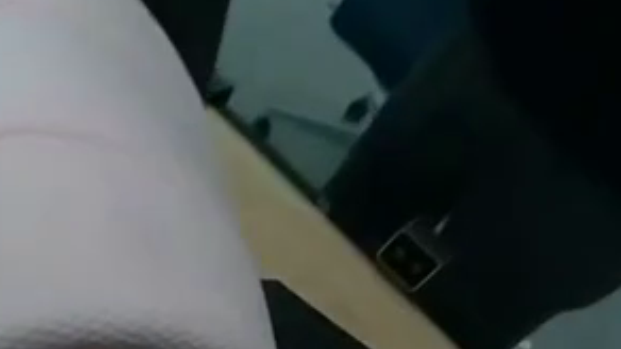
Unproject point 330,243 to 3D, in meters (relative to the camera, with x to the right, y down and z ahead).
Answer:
(0.015, 0.060, 0.611)

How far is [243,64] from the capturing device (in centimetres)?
223.3

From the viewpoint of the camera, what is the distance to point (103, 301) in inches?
2.78

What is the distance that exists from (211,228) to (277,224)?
514 millimetres

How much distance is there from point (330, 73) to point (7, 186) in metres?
2.297

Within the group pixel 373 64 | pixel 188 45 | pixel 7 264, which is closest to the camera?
pixel 7 264

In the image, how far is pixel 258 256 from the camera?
56.8 centimetres

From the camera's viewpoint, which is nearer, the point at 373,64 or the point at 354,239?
the point at 354,239

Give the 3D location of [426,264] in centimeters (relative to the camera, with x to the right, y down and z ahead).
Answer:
(9.1, 7.4, 58.5)

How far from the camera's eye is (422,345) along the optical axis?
576 millimetres

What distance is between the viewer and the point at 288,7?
8.298ft

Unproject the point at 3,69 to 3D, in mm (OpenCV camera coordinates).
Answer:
(-41, -14, 86)

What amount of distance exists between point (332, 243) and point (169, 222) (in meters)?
0.533

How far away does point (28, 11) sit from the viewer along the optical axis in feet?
0.307

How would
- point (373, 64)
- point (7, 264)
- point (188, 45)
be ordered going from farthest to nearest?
point (373, 64) > point (188, 45) > point (7, 264)

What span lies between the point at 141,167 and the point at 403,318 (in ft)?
1.720

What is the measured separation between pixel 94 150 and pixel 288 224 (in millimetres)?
524

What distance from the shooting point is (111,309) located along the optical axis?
0.230 feet

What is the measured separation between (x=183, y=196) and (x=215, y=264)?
0.011 m

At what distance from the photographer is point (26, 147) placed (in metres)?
0.081

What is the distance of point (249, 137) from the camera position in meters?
0.665

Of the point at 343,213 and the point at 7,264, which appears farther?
the point at 343,213

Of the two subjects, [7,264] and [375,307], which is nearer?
[7,264]
